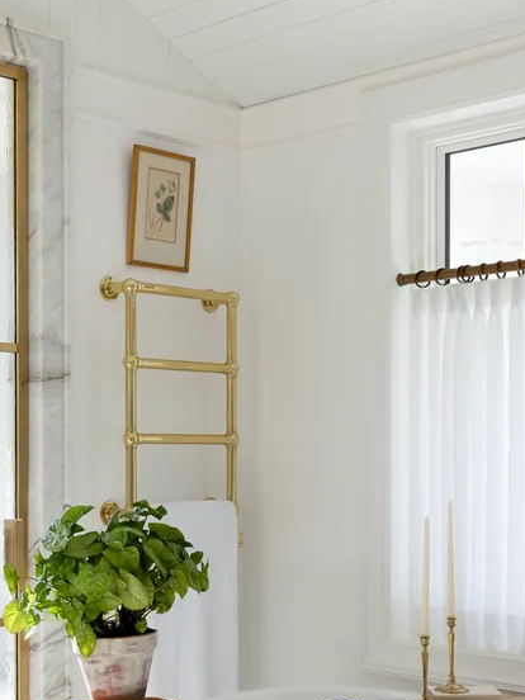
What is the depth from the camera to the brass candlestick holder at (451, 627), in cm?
326.0
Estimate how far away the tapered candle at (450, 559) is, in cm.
320.9
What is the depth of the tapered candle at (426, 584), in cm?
323.8
